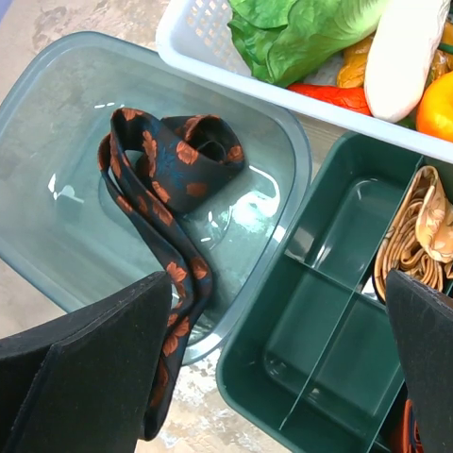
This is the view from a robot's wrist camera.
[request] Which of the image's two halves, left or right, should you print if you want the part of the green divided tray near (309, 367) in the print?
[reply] Right.
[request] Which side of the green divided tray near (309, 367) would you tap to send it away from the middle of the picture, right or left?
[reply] Left.
